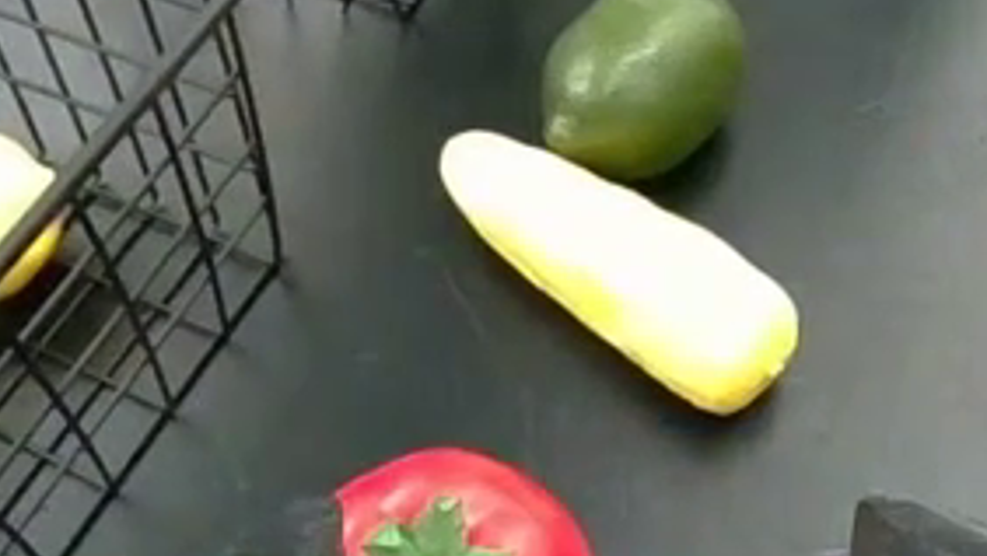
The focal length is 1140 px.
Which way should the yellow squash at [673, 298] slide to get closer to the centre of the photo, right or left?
left
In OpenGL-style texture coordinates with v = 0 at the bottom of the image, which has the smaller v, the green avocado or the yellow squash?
the yellow squash
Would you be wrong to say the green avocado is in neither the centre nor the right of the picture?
yes
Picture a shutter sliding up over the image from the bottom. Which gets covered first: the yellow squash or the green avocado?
the yellow squash
